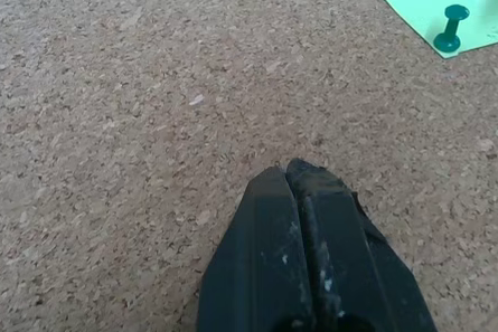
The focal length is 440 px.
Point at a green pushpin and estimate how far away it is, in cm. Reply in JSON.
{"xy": [448, 43], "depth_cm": 13.6}
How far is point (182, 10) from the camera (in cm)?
14.5
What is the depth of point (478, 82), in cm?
12.9
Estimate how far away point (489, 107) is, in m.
0.123
